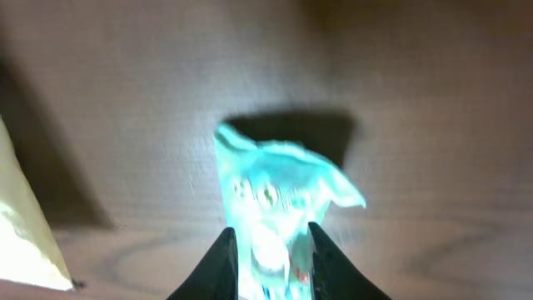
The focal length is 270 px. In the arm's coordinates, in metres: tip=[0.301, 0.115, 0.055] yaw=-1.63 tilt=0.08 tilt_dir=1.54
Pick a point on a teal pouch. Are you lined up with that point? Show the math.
Teal pouch: pixel (281, 182)
Where the gripper would land: (269, 193)
Error right in the image ≈ 0.006 m
Error up in the image ≈ 0.005 m
Image right, in the arm's axes = (cos(yaw), sin(yaw)) = (cos(-1.63), sin(-1.63)) = (-0.059, -0.998)
Image up, in the arm's axes = (-sin(yaw), cos(yaw)) = (0.998, -0.059)
Move = error right * image right + error up * image up = 0.006 * (-0.059, -0.998) + 0.005 * (0.998, -0.059) = (0.005, -0.006) m
Target = tip + move = (0.301, 0.115) + (0.005, -0.006) = (0.306, 0.109) m
Length of the move = sqrt(0.005^2 + (-0.006)^2) = 0.008 m
Lined up (within 0.02 m)? 0.008 < 0.02, so yes
